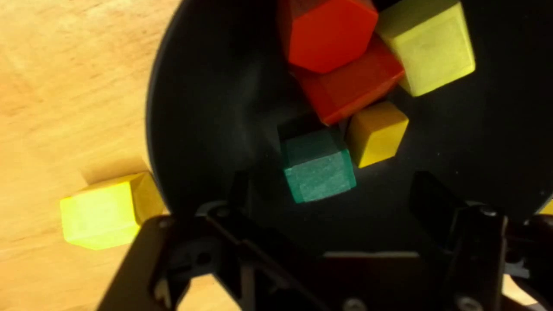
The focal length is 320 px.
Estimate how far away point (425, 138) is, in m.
0.172
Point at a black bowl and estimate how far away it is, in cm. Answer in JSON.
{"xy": [225, 94], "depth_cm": 15.6}
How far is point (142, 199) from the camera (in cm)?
18.3
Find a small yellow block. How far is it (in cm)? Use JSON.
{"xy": [421, 26], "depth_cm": 12.3}
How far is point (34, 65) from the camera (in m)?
0.162
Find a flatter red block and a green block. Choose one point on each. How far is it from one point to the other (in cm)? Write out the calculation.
Flatter red block: at (340, 91), depth ≈ 13.8 cm
Green block: at (316, 153), depth ≈ 15.5 cm
Offset across the image ≈ 2.8 cm
Depth offset = 15.5 - 13.8 = 1.7 cm
Straight-line distance = sqrt(offset across the image^2 + depth offset^2) = sqrt(2.8^2 + 1.7^2) = 3.3 cm
